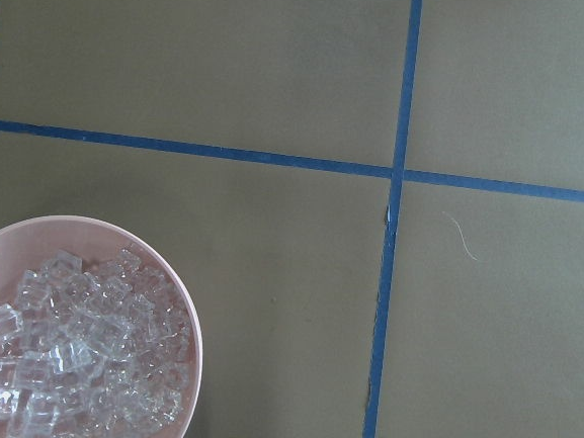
distance camera to the spot at (x=276, y=172):
42.6 cm
real distance the spot at (x=86, y=191) to the spot at (x=9, y=294):
10.7 cm
depth to the spot at (x=9, y=294):
38.1 cm
the spot at (x=487, y=311)–the spot at (x=276, y=172) distance:
22.1 cm
